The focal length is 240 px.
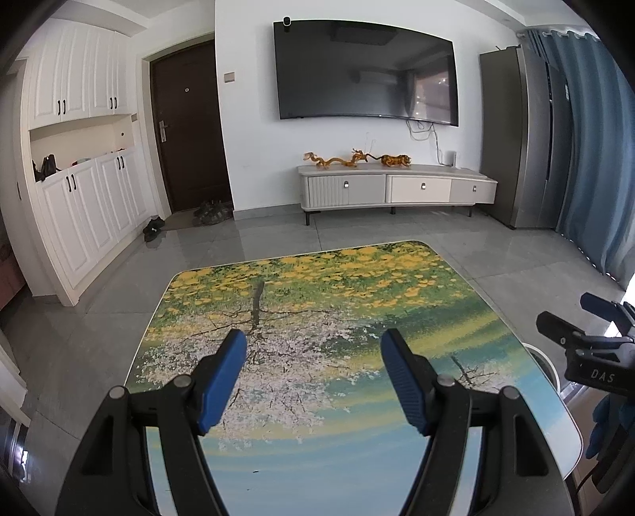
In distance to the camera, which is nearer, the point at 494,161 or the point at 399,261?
the point at 399,261

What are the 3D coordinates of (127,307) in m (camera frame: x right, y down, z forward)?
(-1.111, 0.235, 1.127)

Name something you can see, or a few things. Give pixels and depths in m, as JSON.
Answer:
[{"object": "table", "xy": [318, 449], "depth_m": 0.196}]

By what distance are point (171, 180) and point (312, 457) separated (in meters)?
2.941

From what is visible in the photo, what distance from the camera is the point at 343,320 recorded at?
0.354m

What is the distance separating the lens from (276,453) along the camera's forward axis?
0.631 feet

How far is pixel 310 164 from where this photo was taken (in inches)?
71.74

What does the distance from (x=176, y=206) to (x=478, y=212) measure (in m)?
3.311

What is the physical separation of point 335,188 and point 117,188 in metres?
2.003

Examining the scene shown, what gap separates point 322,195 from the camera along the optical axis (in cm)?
170.2

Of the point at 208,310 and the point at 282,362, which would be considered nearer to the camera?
the point at 282,362

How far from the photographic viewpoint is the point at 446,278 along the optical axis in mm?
414

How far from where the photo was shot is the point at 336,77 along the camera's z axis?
142.6 centimetres

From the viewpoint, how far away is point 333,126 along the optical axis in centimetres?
168.4

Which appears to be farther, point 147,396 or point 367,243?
point 367,243

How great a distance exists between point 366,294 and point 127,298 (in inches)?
59.33

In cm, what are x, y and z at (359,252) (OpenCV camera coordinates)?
(9.8, -3.3, 52.2)

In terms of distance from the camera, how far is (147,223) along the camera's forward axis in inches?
85.08
